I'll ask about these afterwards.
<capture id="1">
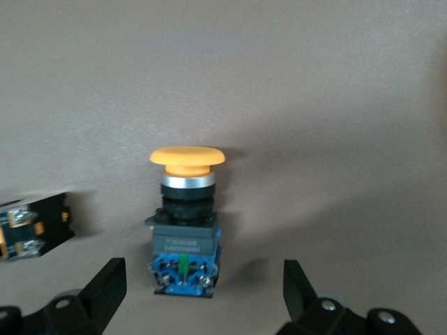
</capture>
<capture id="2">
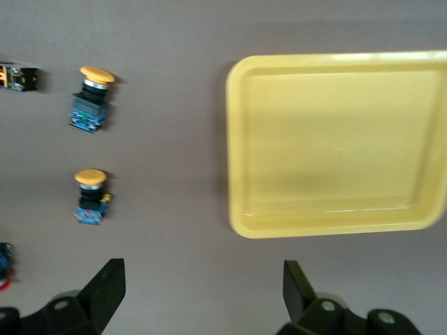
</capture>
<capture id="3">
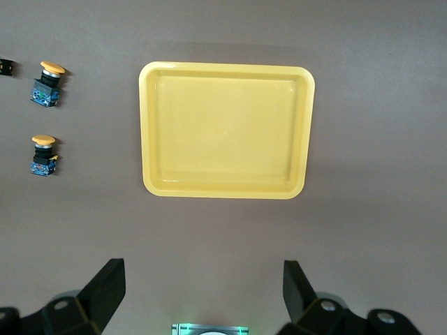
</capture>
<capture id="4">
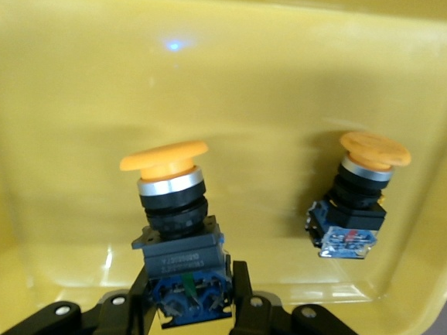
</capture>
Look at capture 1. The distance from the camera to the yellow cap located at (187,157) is 14 cm.
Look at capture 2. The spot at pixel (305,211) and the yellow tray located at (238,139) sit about 17 cm from each other.
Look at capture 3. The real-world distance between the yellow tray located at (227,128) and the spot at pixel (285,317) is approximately 50 cm.
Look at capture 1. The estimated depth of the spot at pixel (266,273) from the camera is 17 cm.
